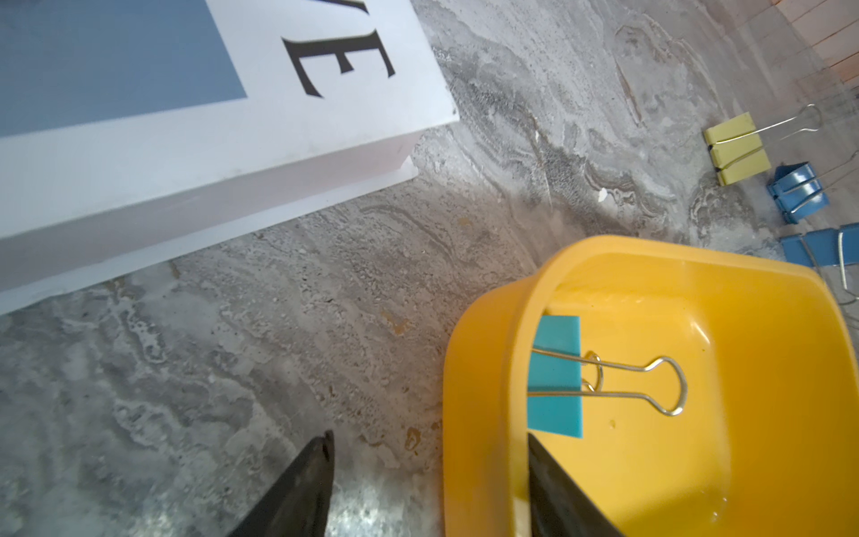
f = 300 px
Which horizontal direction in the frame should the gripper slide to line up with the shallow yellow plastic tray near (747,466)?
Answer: right
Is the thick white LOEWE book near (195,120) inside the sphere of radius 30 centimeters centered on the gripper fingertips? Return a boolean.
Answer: true
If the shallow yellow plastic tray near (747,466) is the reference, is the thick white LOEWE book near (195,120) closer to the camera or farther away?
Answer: closer
